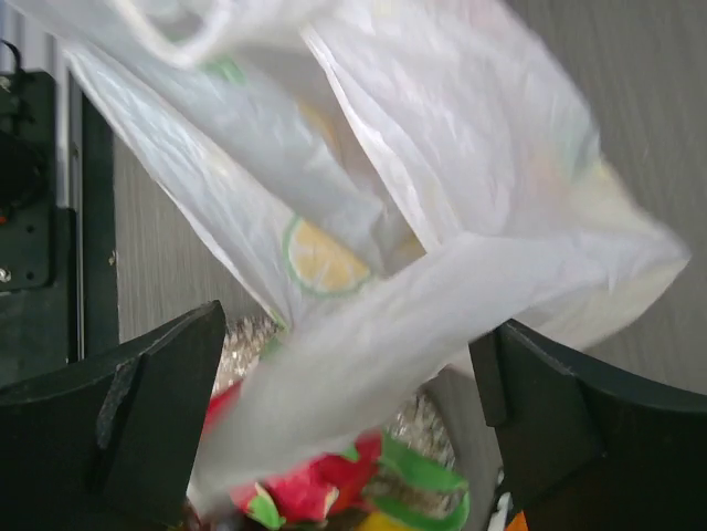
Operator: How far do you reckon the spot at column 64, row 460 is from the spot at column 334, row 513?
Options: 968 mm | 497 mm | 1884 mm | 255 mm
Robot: 255 mm
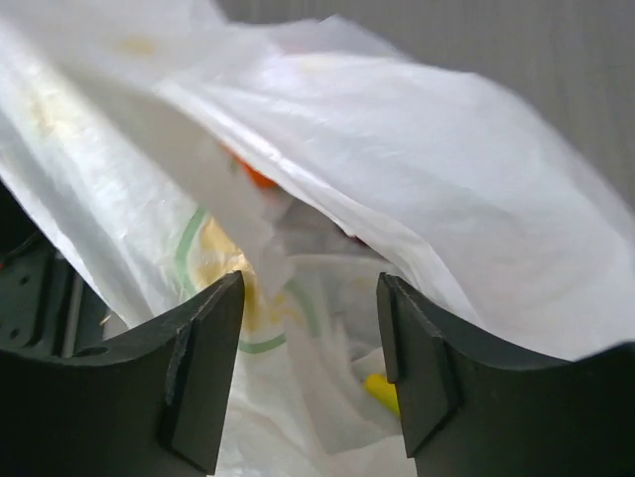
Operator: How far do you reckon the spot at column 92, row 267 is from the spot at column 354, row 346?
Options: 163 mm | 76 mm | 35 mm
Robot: 163 mm
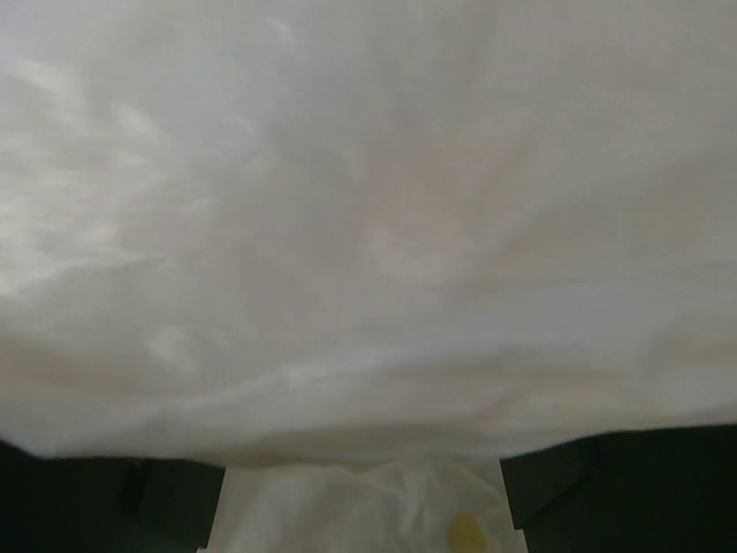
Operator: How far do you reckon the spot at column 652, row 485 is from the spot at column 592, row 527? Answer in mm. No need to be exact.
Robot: 22 mm
